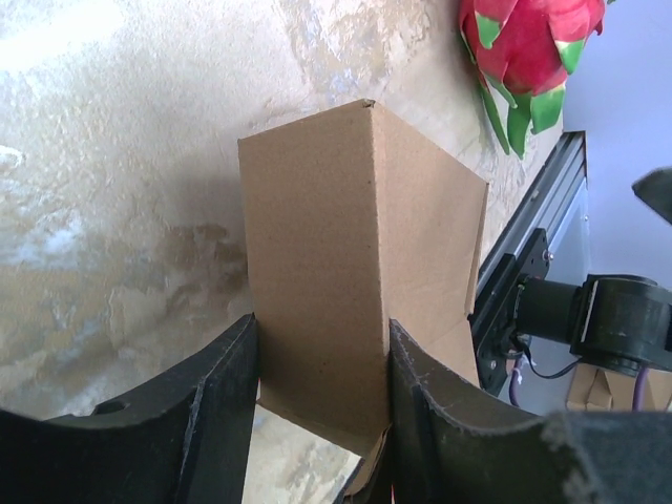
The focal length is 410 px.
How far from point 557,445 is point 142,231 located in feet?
0.528

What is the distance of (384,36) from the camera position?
9.81 inches

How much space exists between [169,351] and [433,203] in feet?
0.423

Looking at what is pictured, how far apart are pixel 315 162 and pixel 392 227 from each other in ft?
0.115

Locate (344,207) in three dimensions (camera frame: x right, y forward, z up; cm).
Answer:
(0.1, 11.1, 1.3)

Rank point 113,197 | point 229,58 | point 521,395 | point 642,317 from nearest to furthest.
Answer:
point 113,197
point 229,58
point 642,317
point 521,395

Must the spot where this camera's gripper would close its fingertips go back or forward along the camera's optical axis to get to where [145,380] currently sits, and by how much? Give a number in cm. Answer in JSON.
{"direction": "forward", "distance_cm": 2.2}

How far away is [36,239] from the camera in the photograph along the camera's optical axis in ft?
0.444

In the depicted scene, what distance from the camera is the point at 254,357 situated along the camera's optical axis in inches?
5.05

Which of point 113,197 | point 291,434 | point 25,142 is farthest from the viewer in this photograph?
point 291,434

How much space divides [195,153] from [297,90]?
0.217 feet

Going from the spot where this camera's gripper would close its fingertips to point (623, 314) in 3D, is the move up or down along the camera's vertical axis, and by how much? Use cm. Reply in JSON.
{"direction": "down", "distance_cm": 2.7}

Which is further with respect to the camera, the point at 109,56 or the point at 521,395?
the point at 521,395

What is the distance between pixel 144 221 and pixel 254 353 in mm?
74

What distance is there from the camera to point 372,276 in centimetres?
11.0

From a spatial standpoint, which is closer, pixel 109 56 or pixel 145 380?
pixel 109 56

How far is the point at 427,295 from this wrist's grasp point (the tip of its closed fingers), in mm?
58

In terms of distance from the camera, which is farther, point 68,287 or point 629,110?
point 629,110

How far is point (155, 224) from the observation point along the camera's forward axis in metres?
0.164

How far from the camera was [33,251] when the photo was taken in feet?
0.443

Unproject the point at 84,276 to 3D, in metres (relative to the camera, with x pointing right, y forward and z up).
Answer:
(-0.094, 0.147, -0.008)

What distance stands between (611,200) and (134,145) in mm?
682

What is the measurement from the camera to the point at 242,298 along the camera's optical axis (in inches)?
7.87

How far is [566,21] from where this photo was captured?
0.253 m

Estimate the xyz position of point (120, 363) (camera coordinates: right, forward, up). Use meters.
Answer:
(-0.088, 0.161, -0.043)

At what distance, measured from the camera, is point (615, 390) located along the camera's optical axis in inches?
26.11

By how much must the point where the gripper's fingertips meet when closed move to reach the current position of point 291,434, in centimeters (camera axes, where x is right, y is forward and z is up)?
(-2.2, 9.1, -8.0)
